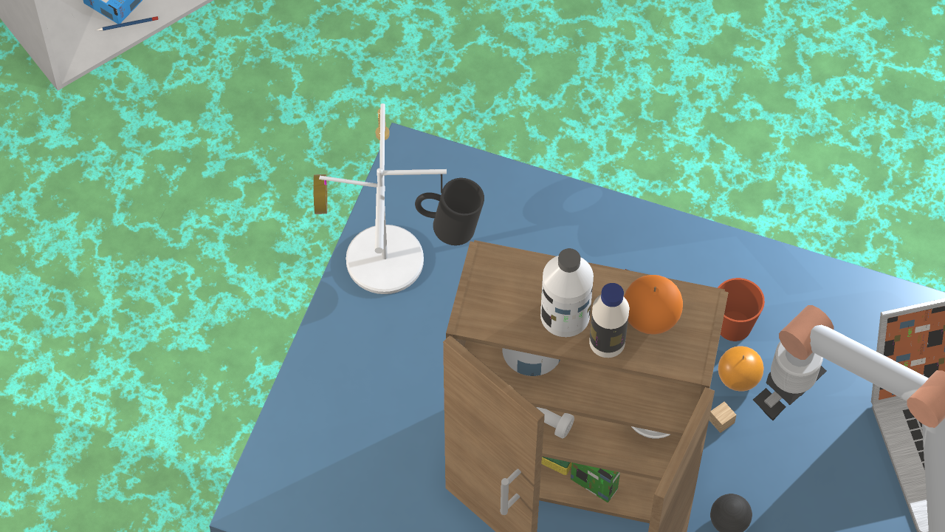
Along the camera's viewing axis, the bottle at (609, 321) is 3.24 m out.
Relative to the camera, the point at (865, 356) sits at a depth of 3.34 m.
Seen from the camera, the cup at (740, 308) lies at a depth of 3.91 m.
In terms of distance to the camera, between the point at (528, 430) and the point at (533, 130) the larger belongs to the point at (533, 130).
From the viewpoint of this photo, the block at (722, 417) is 3.79 m away.
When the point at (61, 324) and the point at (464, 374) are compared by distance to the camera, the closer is the point at (464, 374).
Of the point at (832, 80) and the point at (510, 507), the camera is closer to the point at (510, 507).
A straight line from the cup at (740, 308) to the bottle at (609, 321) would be 0.71 m long.
